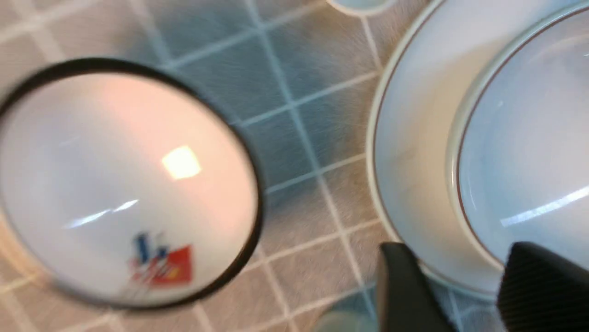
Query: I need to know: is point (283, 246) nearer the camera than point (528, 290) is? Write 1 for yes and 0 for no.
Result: 0
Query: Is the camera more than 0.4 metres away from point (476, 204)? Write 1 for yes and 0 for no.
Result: 0
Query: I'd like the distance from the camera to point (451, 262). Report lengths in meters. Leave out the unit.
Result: 0.226
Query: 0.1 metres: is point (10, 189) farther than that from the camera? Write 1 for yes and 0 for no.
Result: 1
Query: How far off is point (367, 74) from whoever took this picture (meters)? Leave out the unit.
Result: 0.205
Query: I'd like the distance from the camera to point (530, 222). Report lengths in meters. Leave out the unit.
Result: 0.225
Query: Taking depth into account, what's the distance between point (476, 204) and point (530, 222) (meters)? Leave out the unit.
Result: 0.046
